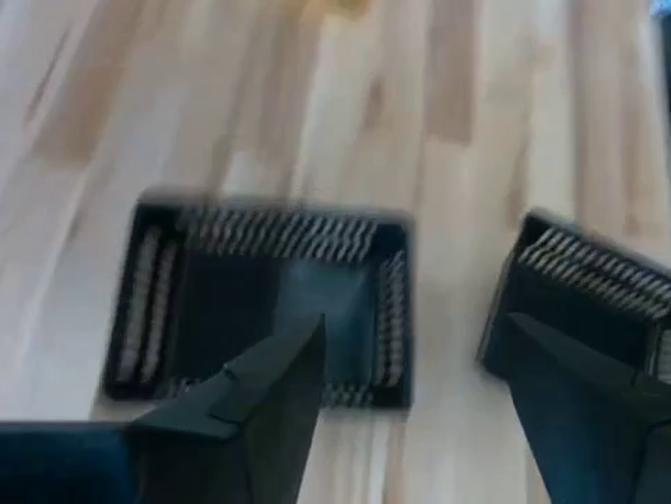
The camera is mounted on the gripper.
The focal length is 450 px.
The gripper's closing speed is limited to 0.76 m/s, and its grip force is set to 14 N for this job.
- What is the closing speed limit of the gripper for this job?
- The closing speed limit of the gripper is 0.76 m/s.
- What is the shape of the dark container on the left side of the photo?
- The container on the left is roughly rectangular.
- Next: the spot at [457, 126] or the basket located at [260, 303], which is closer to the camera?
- The basket located at [260, 303]
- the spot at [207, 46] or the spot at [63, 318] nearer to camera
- The spot at [63, 318]
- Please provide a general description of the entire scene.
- The blurry photo looks down on a wooden surface made of strips in light and darker brown tones. Two dark, open containers with rows of slots along their sides rest on it, one on the left and one cut off by the right edge. Two dark gripper fingers extend into view from the bottom of the image.
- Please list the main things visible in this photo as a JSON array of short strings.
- ["dark tray with slatted sides", "second dark tray with slatted sides, partly out of frame", "wooden surface", "dark gripper fingers"]
